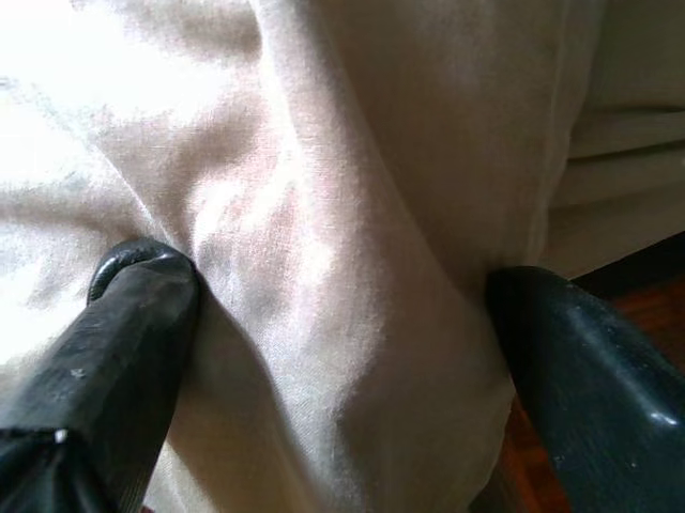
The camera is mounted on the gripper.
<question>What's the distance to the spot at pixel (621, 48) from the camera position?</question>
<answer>Roughly 3.7 inches.</answer>
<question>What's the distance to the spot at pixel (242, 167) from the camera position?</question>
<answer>Roughly 3.1 inches.</answer>
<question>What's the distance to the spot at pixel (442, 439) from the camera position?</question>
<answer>Roughly 3.5 inches.</answer>
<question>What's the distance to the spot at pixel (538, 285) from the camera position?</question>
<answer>Roughly 3.2 inches.</answer>
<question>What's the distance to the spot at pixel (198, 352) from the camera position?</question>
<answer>Roughly 3.5 inches.</answer>
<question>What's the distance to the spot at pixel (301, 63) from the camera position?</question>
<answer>Roughly 2.5 inches.</answer>
